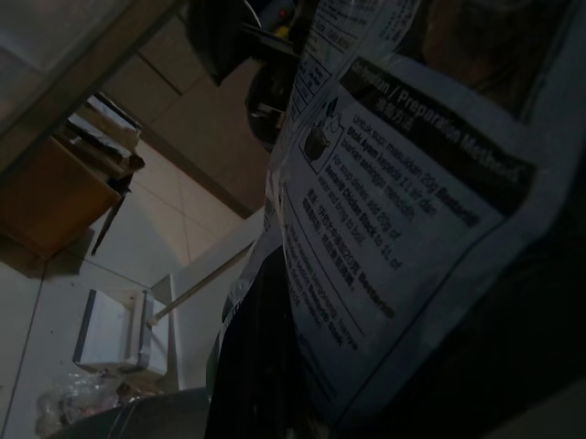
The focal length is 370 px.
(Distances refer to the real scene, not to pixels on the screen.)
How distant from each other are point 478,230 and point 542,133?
0.74 inches

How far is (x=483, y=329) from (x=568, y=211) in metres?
0.023

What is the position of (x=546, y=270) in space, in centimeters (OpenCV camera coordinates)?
(3.8, 0.8, 5.7)

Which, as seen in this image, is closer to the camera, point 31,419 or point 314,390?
point 314,390

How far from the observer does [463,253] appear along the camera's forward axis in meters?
0.068

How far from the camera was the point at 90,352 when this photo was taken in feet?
3.013

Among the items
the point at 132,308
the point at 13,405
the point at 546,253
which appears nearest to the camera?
the point at 546,253

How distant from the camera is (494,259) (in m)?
0.063

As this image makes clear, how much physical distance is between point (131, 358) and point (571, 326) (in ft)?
3.593

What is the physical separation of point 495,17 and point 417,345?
0.221 ft

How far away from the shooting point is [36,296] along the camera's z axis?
2.998 ft

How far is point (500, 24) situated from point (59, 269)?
1.188 m

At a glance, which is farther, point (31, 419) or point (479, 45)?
point (31, 419)

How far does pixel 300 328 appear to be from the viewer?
0.072 meters

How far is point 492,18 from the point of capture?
0.247 ft

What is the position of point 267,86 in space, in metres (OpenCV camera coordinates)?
(-0.016, -0.069, 0.194)

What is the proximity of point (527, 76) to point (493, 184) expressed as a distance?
20 millimetres

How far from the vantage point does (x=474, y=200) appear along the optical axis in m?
0.069

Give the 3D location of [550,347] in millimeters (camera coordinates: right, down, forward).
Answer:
(38, 20, 55)

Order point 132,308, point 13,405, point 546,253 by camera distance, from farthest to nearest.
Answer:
point 132,308
point 13,405
point 546,253

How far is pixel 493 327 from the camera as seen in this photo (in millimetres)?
62

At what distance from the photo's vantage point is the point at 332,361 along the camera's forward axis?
0.067m

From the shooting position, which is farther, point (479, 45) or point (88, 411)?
point (88, 411)
